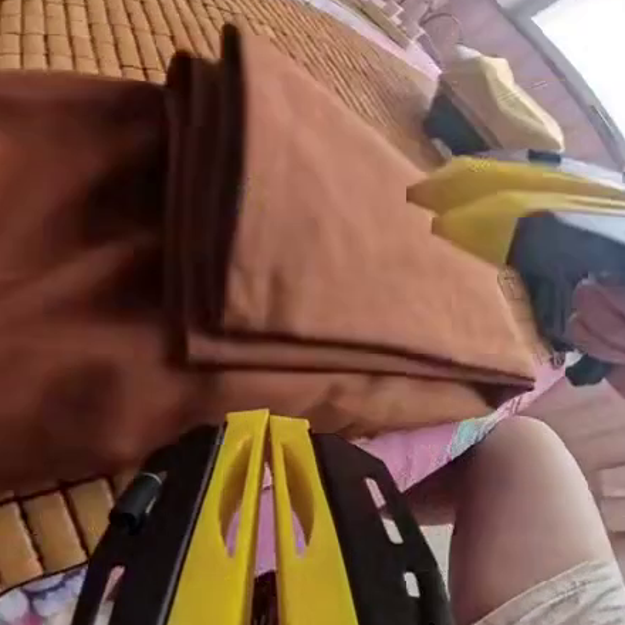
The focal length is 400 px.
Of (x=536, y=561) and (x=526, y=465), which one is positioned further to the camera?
(x=526, y=465)

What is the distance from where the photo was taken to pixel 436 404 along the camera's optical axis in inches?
11.57

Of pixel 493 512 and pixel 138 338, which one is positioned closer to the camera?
pixel 138 338

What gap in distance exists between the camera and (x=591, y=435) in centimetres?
125.2

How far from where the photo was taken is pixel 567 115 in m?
1.302

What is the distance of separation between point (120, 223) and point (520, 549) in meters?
0.407

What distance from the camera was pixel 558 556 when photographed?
0.273 meters

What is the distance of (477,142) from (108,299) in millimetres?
696

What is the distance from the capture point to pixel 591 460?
1233 mm

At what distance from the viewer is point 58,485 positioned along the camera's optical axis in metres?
0.142

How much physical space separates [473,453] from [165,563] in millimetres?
456

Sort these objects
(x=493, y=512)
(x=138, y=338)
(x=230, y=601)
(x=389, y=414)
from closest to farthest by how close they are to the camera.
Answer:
1. (x=230, y=601)
2. (x=138, y=338)
3. (x=389, y=414)
4. (x=493, y=512)

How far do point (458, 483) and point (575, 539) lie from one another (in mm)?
166

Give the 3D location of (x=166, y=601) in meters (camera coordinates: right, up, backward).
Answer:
(-0.026, -0.050, -0.054)

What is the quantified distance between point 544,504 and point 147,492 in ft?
1.313

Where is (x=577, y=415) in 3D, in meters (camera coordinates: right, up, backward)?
(1.019, -0.332, -1.303)

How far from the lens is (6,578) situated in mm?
108

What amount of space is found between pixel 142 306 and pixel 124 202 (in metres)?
0.067

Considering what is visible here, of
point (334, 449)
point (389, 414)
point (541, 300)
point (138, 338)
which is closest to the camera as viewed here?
point (334, 449)

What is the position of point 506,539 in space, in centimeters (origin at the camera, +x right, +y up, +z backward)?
(19.1, -20.2, -31.2)

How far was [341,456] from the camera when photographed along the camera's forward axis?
99 millimetres

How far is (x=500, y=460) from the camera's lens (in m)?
0.409
